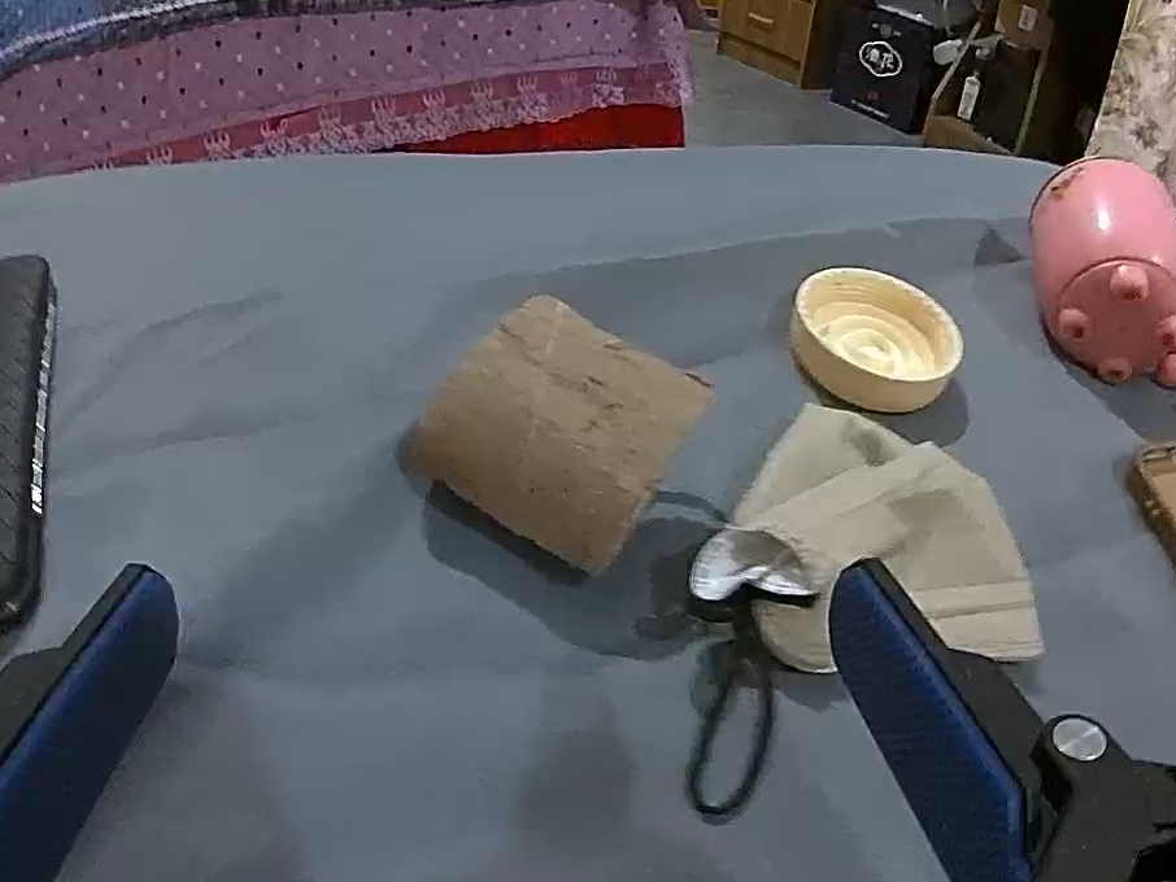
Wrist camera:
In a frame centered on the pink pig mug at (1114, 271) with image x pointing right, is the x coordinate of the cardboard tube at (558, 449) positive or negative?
negative
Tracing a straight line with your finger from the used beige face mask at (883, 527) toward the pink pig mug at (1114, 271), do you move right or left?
right
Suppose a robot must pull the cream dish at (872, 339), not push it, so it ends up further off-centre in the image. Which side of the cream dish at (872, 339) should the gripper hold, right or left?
right
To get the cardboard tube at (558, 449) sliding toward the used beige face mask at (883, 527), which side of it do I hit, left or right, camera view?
left
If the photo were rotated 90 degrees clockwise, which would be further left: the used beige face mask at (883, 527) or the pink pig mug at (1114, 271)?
the used beige face mask
